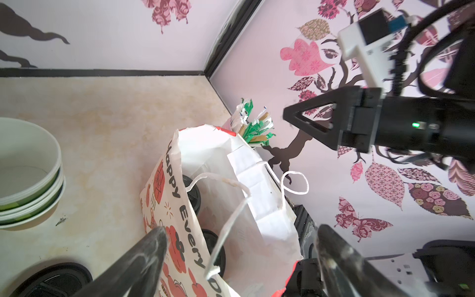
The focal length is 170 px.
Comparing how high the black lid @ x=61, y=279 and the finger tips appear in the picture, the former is lower.
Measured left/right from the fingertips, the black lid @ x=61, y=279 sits 25 cm left.
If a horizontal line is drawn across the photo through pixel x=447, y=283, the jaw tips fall above it.
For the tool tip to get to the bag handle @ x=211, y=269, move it 2 cm left, 8 cm down and 3 cm forward.
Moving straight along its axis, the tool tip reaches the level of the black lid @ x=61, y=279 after 7 cm.
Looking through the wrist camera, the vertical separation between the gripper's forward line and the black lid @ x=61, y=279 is 19 cm down.
